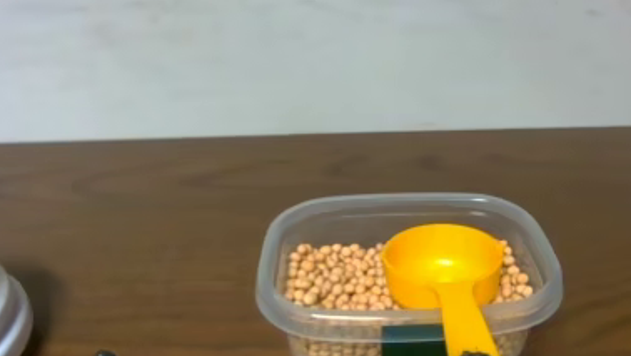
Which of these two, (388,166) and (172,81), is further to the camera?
(172,81)

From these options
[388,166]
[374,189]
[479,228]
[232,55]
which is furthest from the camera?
[232,55]

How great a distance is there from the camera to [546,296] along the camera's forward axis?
248 millimetres

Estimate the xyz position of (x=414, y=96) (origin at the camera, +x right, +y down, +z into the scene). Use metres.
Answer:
(0.111, -0.090, 0.597)

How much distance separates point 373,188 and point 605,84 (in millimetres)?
304

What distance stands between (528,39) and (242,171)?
1.080 feet

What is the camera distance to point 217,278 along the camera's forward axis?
40.5 cm

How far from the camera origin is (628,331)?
317 mm

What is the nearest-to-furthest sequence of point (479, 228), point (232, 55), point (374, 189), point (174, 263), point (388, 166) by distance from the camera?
point (479, 228), point (174, 263), point (374, 189), point (388, 166), point (232, 55)

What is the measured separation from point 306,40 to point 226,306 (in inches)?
12.06

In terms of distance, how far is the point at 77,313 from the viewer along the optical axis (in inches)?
15.16

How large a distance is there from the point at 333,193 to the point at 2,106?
36.9 centimetres

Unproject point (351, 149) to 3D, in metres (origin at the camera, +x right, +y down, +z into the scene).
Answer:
(0.041, -0.030, 0.586)

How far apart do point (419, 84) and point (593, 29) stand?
0.194 metres

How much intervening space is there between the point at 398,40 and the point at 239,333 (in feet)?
1.160

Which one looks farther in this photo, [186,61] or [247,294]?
[186,61]

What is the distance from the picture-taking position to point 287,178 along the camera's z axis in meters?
0.537

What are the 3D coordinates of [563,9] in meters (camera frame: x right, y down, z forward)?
(0.259, -0.176, 0.547)

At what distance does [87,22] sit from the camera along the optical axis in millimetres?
574

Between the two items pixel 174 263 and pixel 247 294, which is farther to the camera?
pixel 174 263

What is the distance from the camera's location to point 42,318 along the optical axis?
383mm

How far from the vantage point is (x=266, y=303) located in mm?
265

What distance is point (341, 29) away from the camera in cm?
56.7
